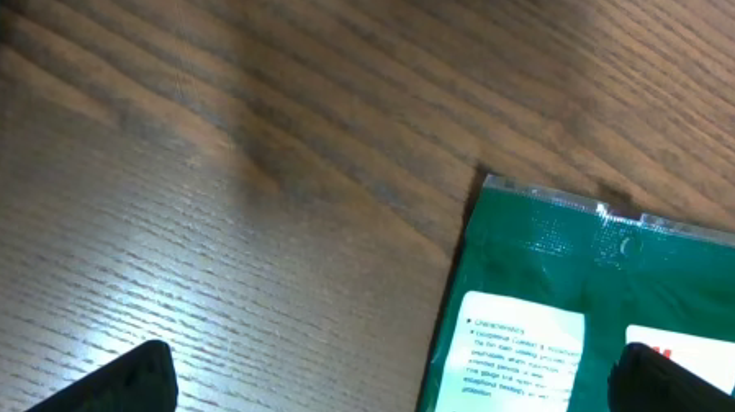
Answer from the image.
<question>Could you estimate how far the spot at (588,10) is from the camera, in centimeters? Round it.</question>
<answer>21</answer>
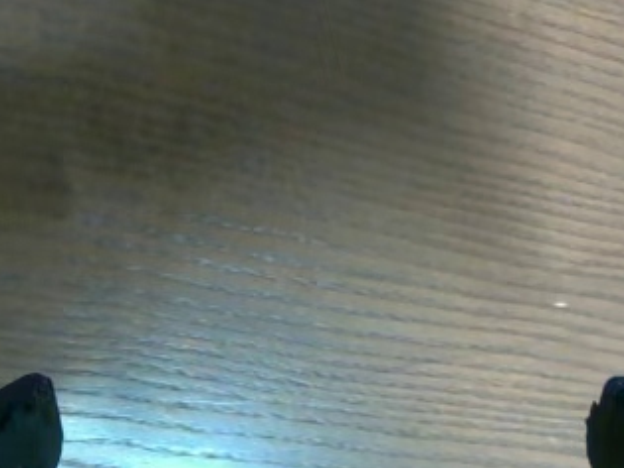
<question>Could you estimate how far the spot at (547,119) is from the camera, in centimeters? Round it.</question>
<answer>17</answer>
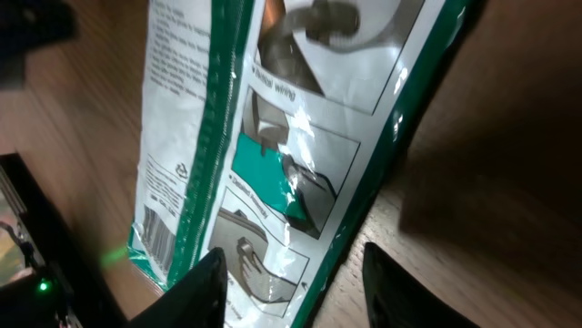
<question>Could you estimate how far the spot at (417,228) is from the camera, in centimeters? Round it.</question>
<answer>10</answer>
